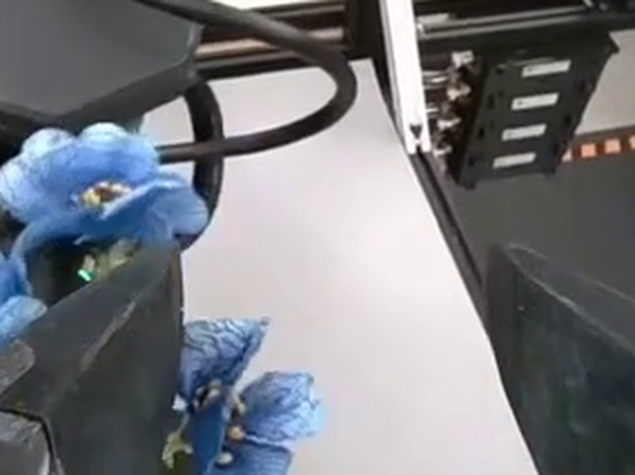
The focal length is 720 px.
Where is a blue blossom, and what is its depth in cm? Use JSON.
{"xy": [85, 188], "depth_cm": 14.6}
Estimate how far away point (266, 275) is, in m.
0.478
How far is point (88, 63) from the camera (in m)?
0.175
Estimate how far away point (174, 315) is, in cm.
9.8
